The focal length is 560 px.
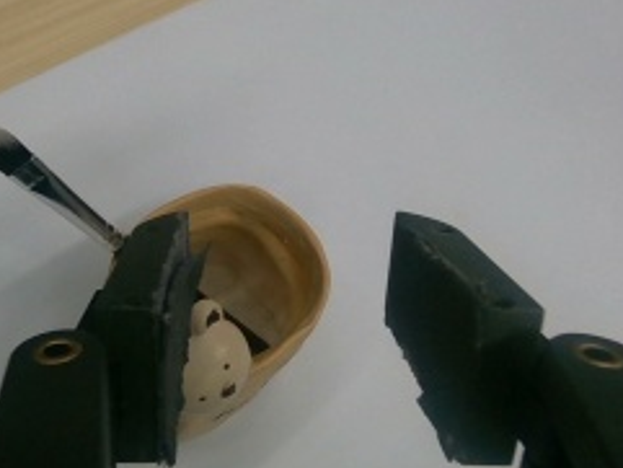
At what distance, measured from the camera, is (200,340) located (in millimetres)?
147

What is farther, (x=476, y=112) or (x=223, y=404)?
(x=476, y=112)

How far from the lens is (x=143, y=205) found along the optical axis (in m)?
0.27

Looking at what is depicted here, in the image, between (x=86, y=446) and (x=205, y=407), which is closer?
(x=86, y=446)

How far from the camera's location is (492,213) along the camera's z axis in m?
0.33

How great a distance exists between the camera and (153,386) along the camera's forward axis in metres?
0.07

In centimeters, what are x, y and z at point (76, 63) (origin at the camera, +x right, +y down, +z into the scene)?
(-13.2, -9.6, 29.9)

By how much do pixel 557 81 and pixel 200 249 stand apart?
29.5cm

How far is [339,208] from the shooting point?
0.30 meters

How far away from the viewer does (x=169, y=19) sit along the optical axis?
1.086 ft

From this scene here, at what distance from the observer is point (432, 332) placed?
89 mm

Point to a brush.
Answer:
(45, 184)

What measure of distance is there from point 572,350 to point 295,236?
138 mm

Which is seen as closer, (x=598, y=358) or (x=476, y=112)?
(x=598, y=358)

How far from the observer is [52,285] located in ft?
0.80

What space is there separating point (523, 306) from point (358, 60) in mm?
304

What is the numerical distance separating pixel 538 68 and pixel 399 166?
0.14 metres

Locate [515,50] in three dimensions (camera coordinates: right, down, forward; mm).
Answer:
(139, -127, 402)
